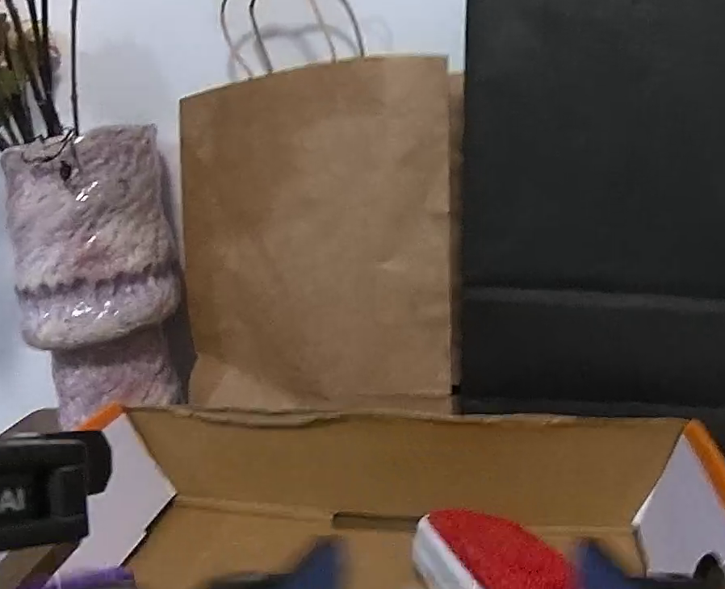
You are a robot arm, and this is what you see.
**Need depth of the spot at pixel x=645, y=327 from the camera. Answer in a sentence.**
The spot at pixel x=645, y=327 has a depth from the camera of 295mm.

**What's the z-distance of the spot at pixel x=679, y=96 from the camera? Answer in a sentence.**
The spot at pixel x=679, y=96 is at a depth of 270mm.

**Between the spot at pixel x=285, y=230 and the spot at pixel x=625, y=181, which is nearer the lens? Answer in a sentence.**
Of the spot at pixel x=625, y=181 and the spot at pixel x=285, y=230, the camera is closer to the spot at pixel x=625, y=181.

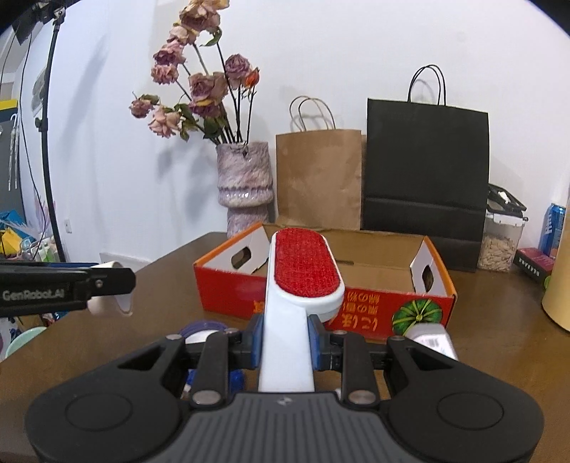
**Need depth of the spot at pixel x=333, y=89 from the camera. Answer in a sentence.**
The spot at pixel x=333, y=89 has a depth from the camera of 518mm.

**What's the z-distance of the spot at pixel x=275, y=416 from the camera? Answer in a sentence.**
The spot at pixel x=275, y=416 is at a depth of 50mm.

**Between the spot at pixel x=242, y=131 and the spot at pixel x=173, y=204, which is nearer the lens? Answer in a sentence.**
Of the spot at pixel x=173, y=204 and the spot at pixel x=242, y=131, the camera is closer to the spot at pixel x=242, y=131.

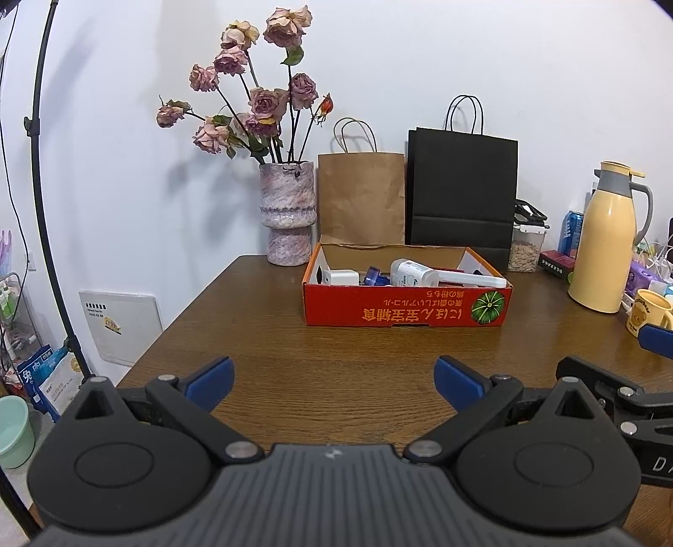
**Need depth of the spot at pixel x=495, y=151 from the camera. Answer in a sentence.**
The spot at pixel x=495, y=151 has a depth from the camera of 594mm.

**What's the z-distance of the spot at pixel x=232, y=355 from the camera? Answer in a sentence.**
The spot at pixel x=232, y=355 is at a depth of 399mm.

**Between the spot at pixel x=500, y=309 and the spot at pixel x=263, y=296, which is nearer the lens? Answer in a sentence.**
Of the spot at pixel x=263, y=296 and the spot at pixel x=500, y=309, the camera is closer to the spot at pixel x=500, y=309.

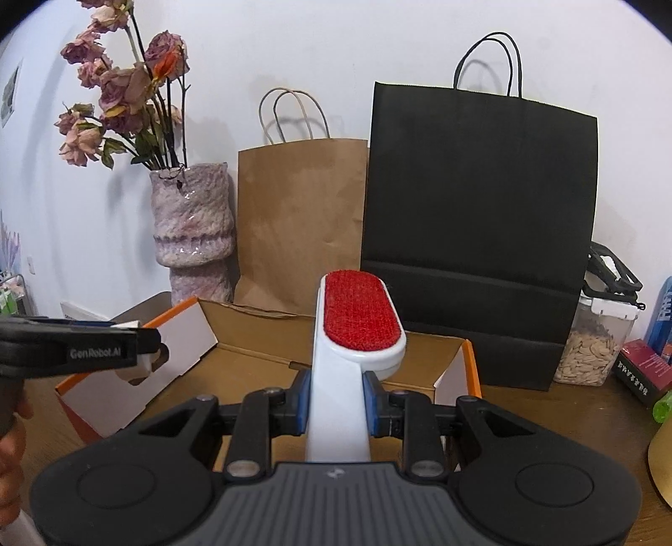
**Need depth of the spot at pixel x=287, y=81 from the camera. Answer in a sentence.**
The spot at pixel x=287, y=81 has a depth from the camera of 377mm.

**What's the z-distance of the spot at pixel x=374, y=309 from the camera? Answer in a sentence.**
The spot at pixel x=374, y=309 is at a depth of 183mm.

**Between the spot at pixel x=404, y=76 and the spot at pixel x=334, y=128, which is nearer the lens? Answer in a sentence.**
Of the spot at pixel x=334, y=128 and the spot at pixel x=404, y=76, the camera is closer to the spot at pixel x=404, y=76.

